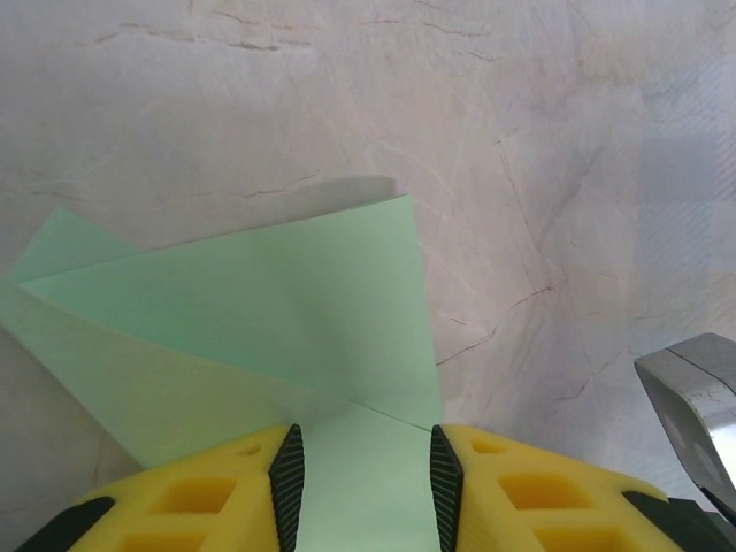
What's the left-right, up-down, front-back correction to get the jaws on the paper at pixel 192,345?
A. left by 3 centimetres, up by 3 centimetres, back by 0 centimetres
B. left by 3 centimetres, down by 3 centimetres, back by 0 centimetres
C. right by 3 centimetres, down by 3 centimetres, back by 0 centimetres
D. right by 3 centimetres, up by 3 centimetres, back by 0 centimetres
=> A
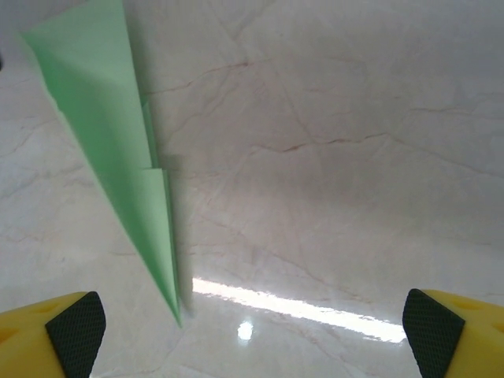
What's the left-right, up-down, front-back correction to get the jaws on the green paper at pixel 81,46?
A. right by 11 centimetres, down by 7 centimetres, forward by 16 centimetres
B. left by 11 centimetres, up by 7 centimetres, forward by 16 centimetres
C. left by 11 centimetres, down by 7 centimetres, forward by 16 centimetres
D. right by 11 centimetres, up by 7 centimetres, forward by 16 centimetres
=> B
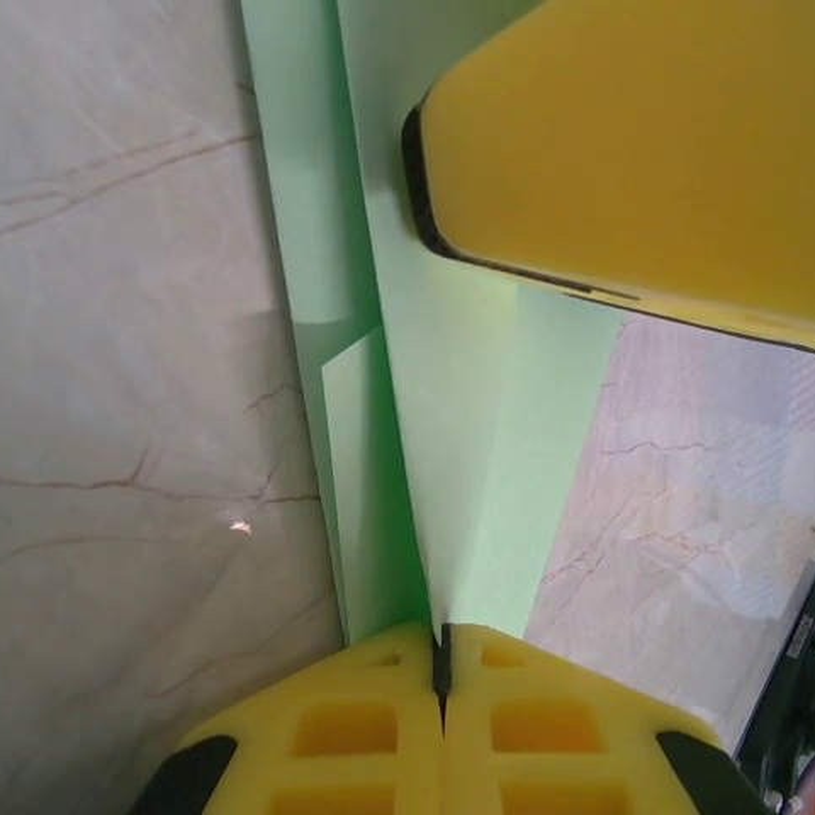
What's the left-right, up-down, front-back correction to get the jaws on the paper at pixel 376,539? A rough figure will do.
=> Left by 1 centimetre, up by 2 centimetres, forward by 0 centimetres
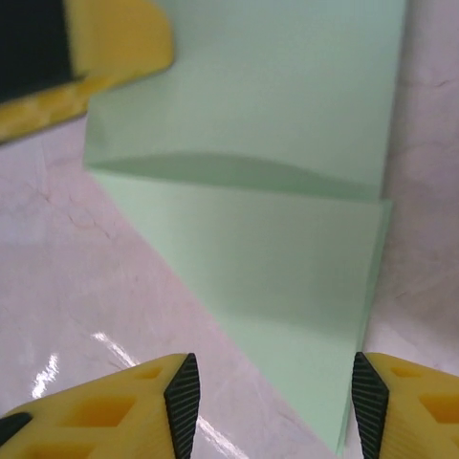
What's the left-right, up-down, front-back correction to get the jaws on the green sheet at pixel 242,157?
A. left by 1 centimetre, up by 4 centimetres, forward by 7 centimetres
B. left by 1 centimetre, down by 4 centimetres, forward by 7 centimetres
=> A
